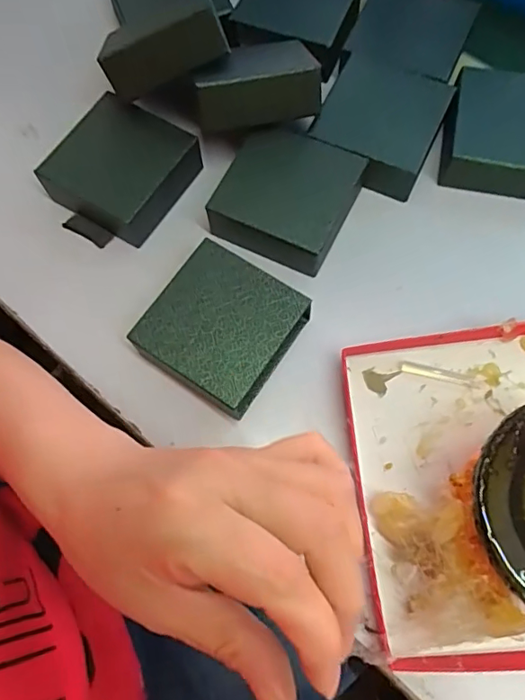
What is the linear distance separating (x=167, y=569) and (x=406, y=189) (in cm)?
33.2

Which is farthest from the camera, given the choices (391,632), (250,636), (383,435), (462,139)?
(462,139)

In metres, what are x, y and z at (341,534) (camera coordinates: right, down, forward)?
(0.027, 0.064, 0.175)

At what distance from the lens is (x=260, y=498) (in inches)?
7.06

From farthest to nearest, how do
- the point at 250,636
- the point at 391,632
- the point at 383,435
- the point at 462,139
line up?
the point at 462,139 → the point at 383,435 → the point at 391,632 → the point at 250,636

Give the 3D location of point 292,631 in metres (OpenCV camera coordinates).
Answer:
(0.009, 0.088, 0.157)

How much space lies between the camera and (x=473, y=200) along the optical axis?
408mm

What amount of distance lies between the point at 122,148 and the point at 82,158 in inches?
1.23

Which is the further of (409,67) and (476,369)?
(409,67)

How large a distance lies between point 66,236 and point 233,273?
147 millimetres

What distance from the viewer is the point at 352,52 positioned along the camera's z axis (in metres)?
0.41

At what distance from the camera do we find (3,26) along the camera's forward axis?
21.59 inches

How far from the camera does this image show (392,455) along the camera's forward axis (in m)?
0.33

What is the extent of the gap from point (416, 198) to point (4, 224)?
1.077 ft

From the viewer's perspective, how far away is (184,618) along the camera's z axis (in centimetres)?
18.3

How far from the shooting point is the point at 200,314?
337 millimetres

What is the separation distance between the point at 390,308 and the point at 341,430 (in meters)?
0.14

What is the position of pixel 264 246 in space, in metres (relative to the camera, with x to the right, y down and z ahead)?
(0.002, -0.076, 0.372)

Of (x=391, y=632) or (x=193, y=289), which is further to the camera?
(x=193, y=289)

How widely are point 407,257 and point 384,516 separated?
215mm

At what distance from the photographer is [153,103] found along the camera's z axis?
39.3cm

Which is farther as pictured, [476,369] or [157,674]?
[157,674]

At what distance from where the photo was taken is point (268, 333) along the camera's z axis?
0.33 metres
